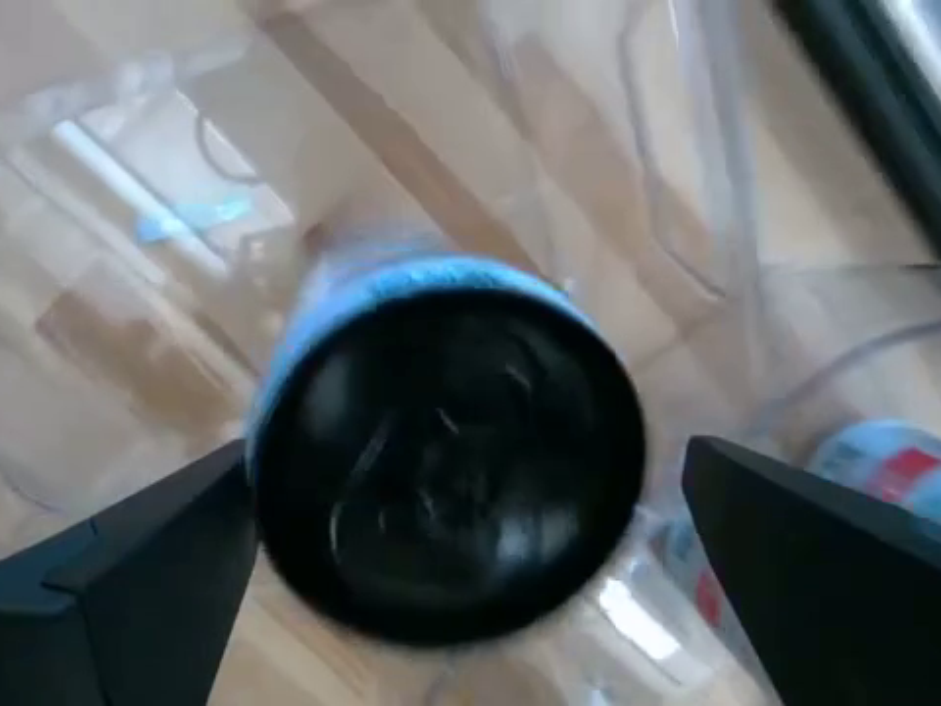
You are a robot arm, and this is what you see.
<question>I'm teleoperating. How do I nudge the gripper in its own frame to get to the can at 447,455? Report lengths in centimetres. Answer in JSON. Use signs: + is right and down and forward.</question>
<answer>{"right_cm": -0.7, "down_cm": -1.1, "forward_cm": -1.8}</answer>
